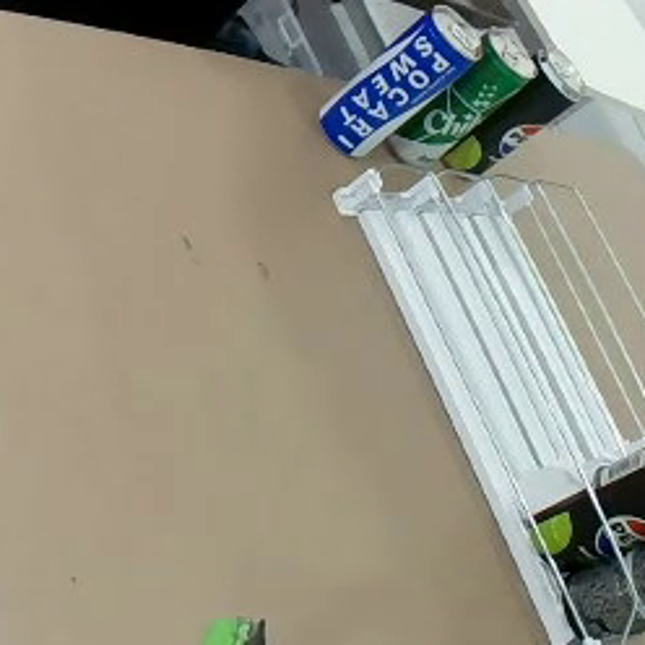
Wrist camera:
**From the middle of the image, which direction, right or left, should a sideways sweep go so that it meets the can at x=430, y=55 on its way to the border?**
Right.

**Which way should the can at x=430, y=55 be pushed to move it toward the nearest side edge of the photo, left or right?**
Right.

